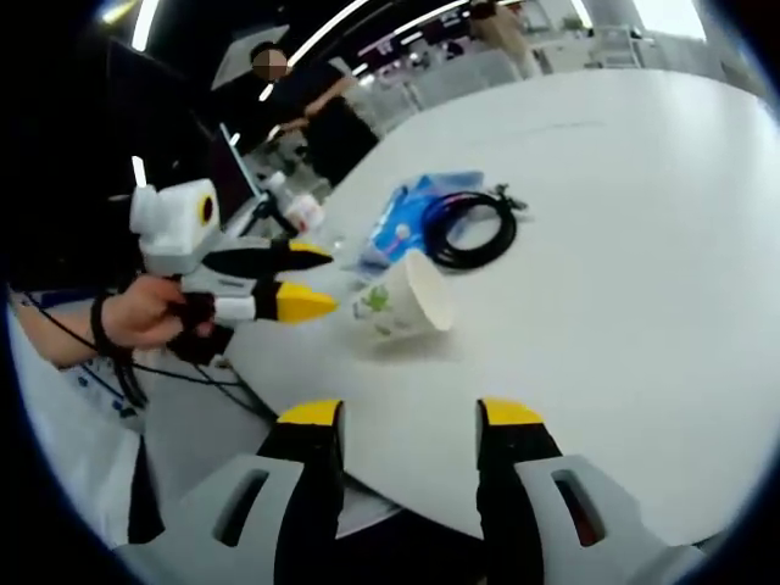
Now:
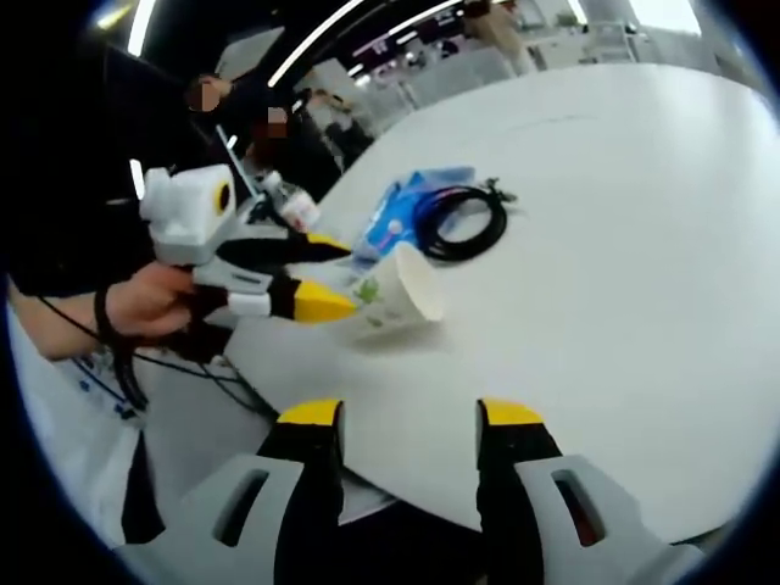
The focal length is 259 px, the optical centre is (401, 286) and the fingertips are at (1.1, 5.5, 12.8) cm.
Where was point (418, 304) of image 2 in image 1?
[428, 313]
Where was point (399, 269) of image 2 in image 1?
[409, 277]
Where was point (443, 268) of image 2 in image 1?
[452, 276]
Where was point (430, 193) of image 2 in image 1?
[439, 197]
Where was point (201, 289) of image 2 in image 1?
[190, 297]
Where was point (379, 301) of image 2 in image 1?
[388, 310]
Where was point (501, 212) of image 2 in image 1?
[511, 220]
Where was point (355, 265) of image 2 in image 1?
[360, 269]
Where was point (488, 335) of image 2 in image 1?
[498, 345]
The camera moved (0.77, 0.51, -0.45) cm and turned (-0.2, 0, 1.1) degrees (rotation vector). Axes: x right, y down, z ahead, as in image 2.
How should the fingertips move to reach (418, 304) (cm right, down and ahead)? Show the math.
In image 1: (428, 313)
Lens distortion: small
Corrected for the turn = (428, 313) rotated by (0.2, 0, -1.1) degrees = (428, 312)
Parallax in x = 428 - 418 = 10 px
Pixels from centre = 428 - 401 = 27 px
Depth = (focal length * move right - pixels from centre * move ahead) / parallax = (259 * 0.77 - 27 * (-0.45)) / 10 = (199.43 - (-12.15)) / 10 = 211.58 / 10 = 21.2 cm
Right of the camera = (x - centre x) * depth / focal length = (418 - 401) * 21.2 / 259 = 1.4 cm
Down from the camera = (y - centre y) * depth / focal length = (304 - 286) * 21.2 / 259 = 1.5 cm
From the fingertips = (right, down, depth) - fingertips = (1.4, 1.5, 21.2) - (1.1, 5.5, 12.8) = (0.3, -4.0, 8.4) cm
Is that point where the fingertips would close? no
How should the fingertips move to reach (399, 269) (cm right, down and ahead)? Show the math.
In image 1: (409, 277)
Lens distortion: small
Corrected for the turn = (409, 277) rotated by (0.2, 0, -1.1) degrees = (409, 276)
Parallax in x = 409 - 399 = 10 px
Pixels from centre = 409 - 401 = 8 px
Depth = (focal length * move right - pixels from centre * move ahead) / parallax = (259 * 0.77 - 8 * (-0.45)) / 10 = (199.43 - (-3.6)) / 10 = 203.03 / 10 = 20.3 cm
Right of the camera = (x - centre x) * depth / focal length = (399 - 401) * 20.3 / 259 = -0.2 cm
Down from the camera = (y - centre y) * depth / focal length = (269 - 286) * 20.3 / 259 = -1.3 cm
From the fingertips = (right, down, depth) - fingertips = (-0.2, -1.3, 20.3) - (1.1, 5.5, 12.8) = (-1.3, -6.8, 7.5) cm
Is that point where the fingertips would close? no
